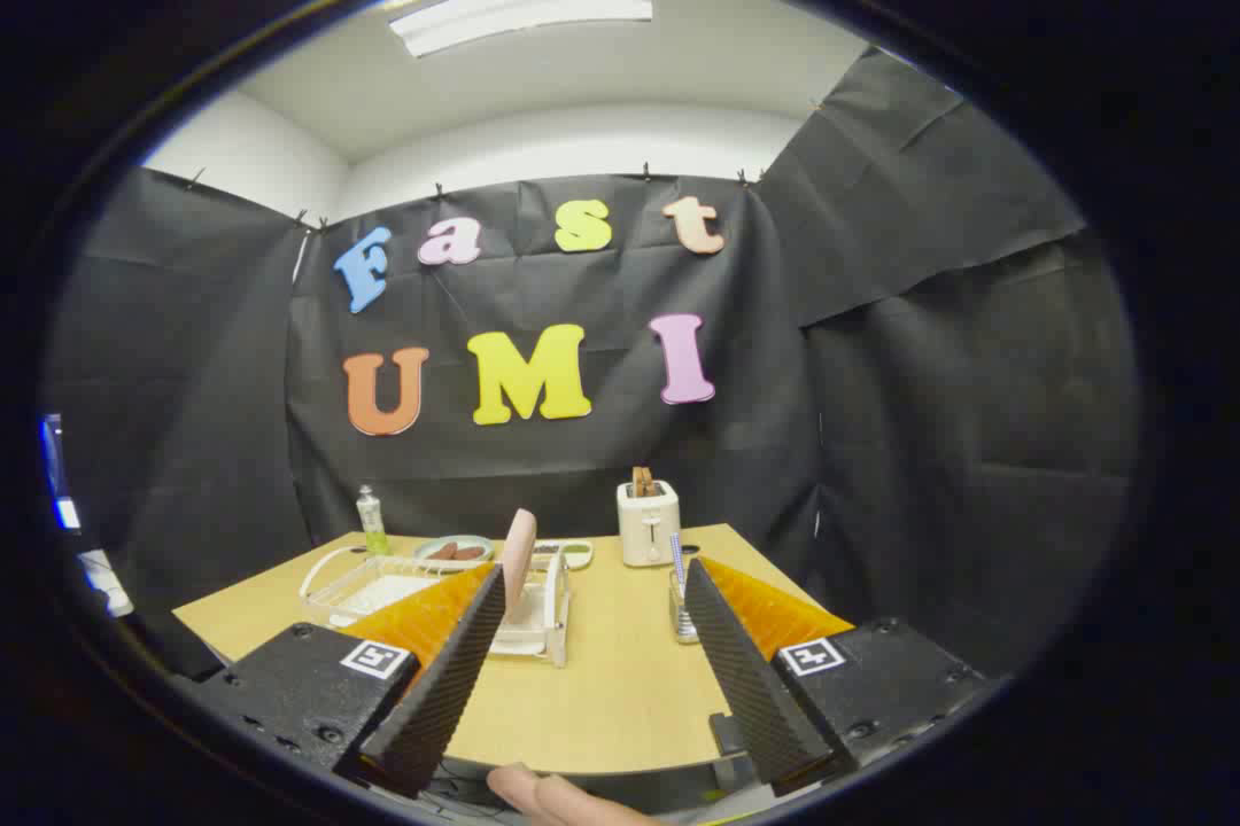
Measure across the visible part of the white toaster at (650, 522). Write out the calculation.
Real size ≈ 12.0 cm
Opposite edges: (619, 526), (678, 520)
Size in the image = √((678 - 619)² + (526 - 520)²) = 59 px
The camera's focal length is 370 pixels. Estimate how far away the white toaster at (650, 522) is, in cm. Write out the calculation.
Depth = focal length · real size / size in the image = 370 · 12.0 / 59 = 75.3 cm
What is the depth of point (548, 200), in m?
1.069
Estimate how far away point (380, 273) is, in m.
1.034
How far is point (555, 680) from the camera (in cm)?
33.2
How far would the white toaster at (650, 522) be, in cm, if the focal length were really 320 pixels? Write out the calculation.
Depth = focal length · real size / size in the image = 320 · 12.0 / 59 = 65.1 cm
